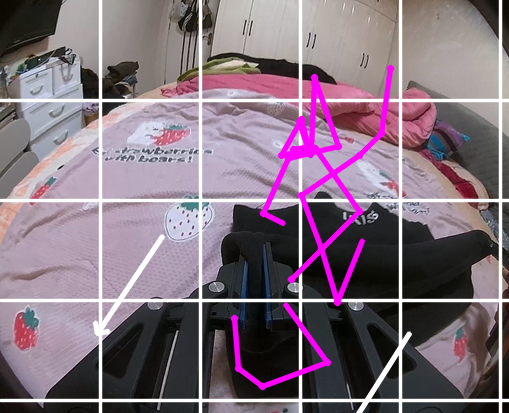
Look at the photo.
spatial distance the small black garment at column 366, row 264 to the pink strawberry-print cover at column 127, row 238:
246 mm
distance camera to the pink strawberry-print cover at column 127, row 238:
191 mm
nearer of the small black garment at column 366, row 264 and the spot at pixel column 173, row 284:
The small black garment at column 366, row 264
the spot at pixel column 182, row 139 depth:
387 mm
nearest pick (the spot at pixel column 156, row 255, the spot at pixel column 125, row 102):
The spot at pixel column 156, row 255
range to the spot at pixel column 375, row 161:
531 mm
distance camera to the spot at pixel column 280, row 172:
345 mm
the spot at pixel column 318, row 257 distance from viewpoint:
142 mm
